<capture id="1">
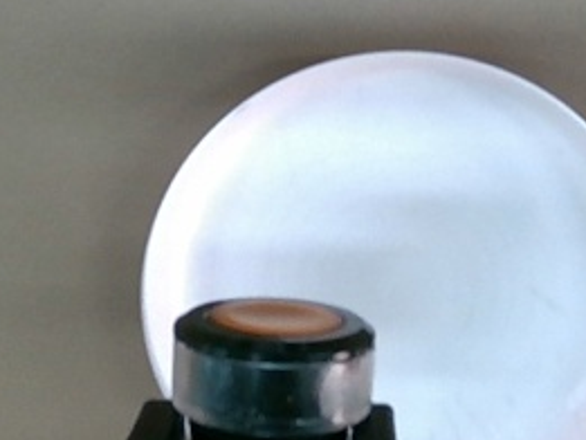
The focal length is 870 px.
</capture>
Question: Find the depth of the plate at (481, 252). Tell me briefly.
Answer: Looks like 319 millimetres.

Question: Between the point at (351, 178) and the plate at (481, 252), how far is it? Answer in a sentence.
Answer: I'd say 55 millimetres.

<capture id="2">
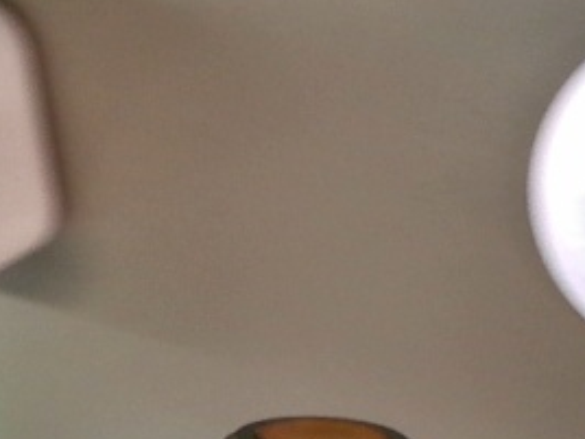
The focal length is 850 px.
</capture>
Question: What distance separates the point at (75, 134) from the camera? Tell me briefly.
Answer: Depth: 634 millimetres.

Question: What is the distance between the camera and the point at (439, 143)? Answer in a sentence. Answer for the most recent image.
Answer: The camera is 471 millimetres from the point at (439, 143).

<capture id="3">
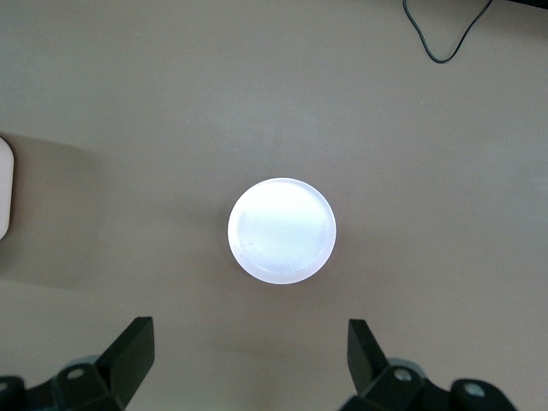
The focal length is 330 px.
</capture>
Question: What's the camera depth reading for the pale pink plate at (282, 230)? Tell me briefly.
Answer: 581 millimetres, roughly.

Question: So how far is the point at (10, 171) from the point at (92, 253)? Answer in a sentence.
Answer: I get 190 millimetres.

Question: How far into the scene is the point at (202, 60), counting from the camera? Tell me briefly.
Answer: Roughly 547 millimetres from the viewpoint.

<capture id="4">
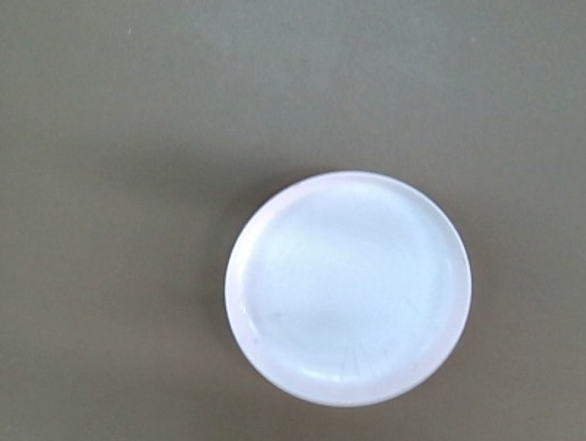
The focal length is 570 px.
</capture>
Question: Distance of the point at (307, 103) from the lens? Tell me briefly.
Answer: Approximately 418 millimetres.

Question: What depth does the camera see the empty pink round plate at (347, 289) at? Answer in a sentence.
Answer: It's about 441 millimetres away.

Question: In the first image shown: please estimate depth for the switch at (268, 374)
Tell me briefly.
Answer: Looks like 136 millimetres.

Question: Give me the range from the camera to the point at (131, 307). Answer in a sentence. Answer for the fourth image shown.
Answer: It's 453 millimetres away.

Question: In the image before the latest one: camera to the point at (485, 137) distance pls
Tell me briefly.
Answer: Around 565 millimetres.

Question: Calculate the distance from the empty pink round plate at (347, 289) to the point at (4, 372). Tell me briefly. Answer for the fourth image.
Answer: Looks like 298 millimetres.

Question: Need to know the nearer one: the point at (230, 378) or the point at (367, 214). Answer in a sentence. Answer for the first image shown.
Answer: The point at (230, 378) is nearer.

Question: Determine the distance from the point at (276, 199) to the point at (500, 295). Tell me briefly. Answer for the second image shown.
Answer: Around 158 millimetres, point to point.

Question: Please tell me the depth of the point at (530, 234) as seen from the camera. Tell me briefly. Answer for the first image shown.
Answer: Roughly 314 millimetres from the viewpoint.

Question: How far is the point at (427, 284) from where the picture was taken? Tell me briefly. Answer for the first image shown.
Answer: Estimated at 324 millimetres.

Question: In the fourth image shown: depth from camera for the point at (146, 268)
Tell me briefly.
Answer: 446 millimetres, roughly.

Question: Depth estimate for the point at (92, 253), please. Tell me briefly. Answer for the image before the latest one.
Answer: Roughly 589 millimetres from the viewpoint.

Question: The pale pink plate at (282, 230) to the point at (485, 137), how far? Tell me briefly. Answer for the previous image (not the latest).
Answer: 385 millimetres or so.

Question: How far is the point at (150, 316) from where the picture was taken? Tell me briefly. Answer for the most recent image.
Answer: Roughly 454 millimetres from the viewpoint.

